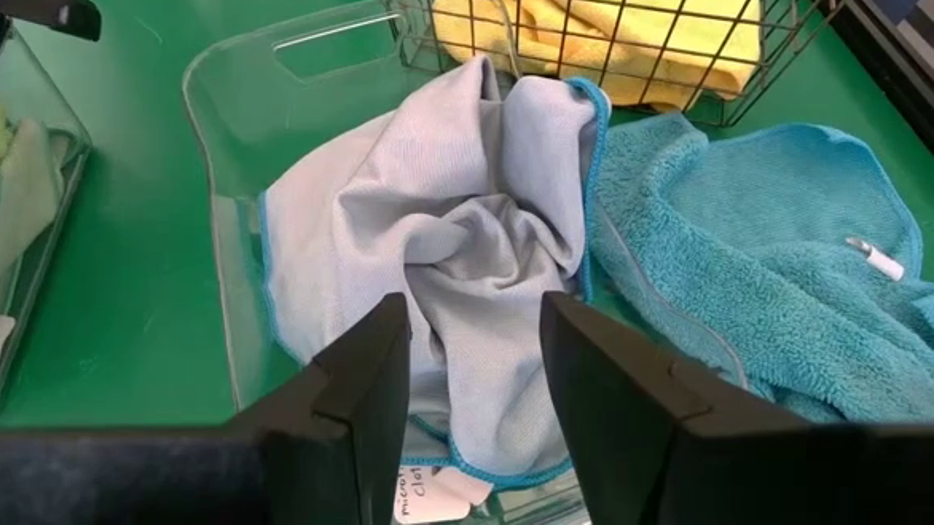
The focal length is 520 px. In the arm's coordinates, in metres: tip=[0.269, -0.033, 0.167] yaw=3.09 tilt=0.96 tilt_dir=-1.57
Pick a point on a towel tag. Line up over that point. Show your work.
Towel tag: pixel (423, 490)
Spot straight below the gripper: (471, 460)
Offset right in the image ≈ -0.023 m
Offset up in the image ≈ -0.005 m
Image right, in the arm's axes = (cos(yaw), sin(yaw)) = (cos(3.09), sin(3.09)) = (-0.999, 0.052)
Image up, in the arm's axes = (-sin(yaw), cos(yaw)) = (-0.052, -0.999)
Move = offset right × image right + offset up × image up = -0.023 × (-0.999, 0.052) + (-0.005) × (-0.052, -0.999) = (0.023, 0.004) m
Target = tip + move = (0.269, -0.033) + (0.023, 0.004) = (0.292, -0.029) m
Distance to move = √(0.023² + 0.004²) = 0.023 m
Lined up to begin with (within 0.02 m)? 0.023 ≥ 0.02, so no
